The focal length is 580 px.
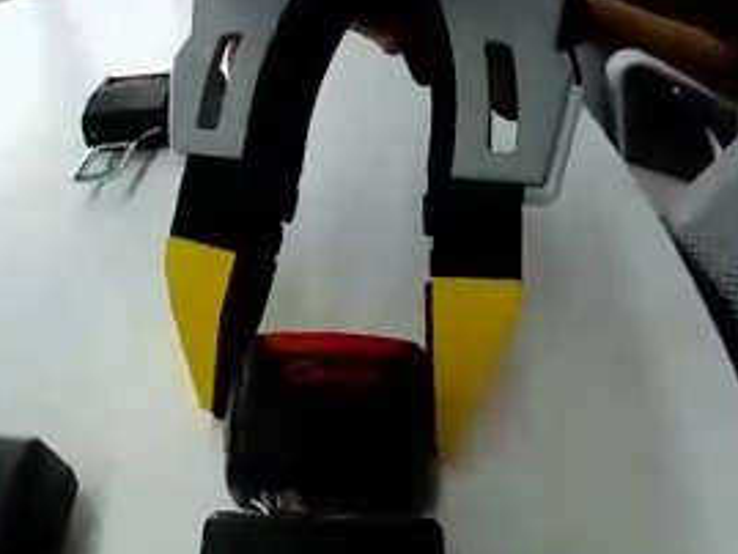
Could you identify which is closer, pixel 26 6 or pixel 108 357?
pixel 108 357

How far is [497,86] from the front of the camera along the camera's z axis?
133 millimetres

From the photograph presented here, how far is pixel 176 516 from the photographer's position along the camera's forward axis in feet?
0.435

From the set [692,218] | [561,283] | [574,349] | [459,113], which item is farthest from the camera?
[692,218]

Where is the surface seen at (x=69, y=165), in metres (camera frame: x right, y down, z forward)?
(-0.138, -0.062, 0.252)

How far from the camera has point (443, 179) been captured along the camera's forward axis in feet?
0.435

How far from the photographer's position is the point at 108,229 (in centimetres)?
21.5

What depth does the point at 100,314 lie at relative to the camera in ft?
0.598

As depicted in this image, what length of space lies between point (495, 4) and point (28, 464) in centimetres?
15.3

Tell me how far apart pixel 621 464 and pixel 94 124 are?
10.03 inches

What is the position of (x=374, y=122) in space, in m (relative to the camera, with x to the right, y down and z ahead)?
(0.004, -0.077, 0.279)

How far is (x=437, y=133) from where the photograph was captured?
0.137 meters

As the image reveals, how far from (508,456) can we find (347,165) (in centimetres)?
14.4

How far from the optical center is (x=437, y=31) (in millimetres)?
137

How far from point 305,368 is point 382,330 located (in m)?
0.048

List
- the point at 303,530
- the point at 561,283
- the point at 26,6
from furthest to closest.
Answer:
the point at 26,6, the point at 561,283, the point at 303,530

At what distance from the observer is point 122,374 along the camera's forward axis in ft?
0.539

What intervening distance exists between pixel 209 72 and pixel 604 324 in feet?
0.486

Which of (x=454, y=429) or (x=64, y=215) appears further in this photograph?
(x=64, y=215)

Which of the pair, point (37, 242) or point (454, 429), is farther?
point (37, 242)

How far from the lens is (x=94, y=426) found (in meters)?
0.150

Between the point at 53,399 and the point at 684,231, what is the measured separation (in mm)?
272

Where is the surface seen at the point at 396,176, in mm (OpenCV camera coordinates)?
(12, -43, 245)
